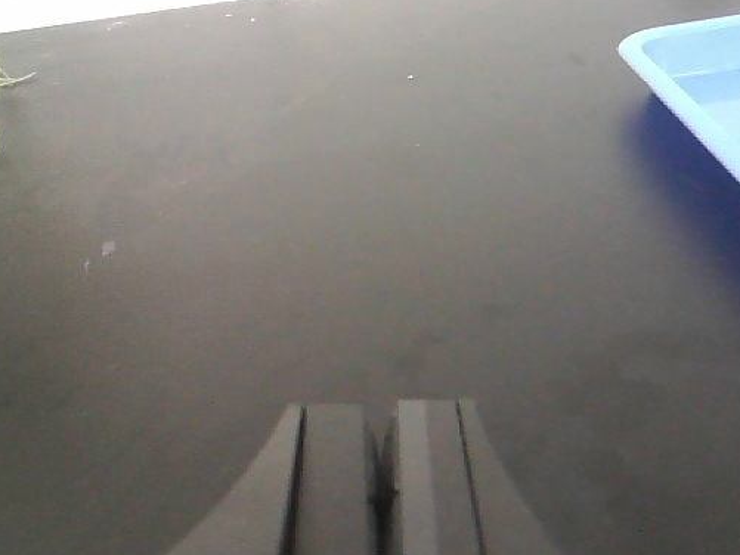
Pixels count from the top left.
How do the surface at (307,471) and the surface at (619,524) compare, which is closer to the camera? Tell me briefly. The nearer one is the surface at (307,471).
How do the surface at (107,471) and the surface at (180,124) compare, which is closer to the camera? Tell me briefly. The nearer one is the surface at (107,471).
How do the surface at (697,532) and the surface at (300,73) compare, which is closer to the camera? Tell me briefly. The nearer one is the surface at (697,532).
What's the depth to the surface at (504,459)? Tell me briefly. Estimated at 26.1 centimetres.
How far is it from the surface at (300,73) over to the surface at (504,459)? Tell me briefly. That's roughly 43.2 centimetres.
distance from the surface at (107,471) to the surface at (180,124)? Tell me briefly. Roughly 33.2 centimetres in a straight line.
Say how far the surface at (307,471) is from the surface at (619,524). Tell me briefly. They're about 17.2 centimetres apart.
